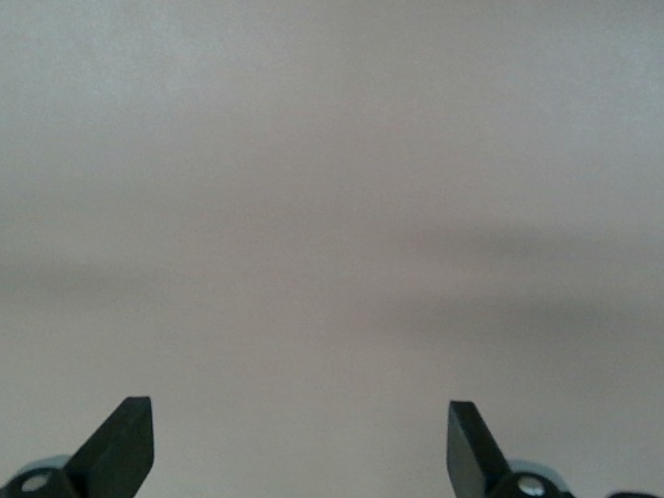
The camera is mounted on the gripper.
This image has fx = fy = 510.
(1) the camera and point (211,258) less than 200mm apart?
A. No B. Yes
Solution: A
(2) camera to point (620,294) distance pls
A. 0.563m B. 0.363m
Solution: A
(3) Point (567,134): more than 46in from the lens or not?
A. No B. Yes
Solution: A
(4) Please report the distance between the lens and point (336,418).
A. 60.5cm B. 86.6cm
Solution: A
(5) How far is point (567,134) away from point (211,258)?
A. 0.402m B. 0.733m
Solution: A
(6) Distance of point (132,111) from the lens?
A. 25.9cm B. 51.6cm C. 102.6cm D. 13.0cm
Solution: B
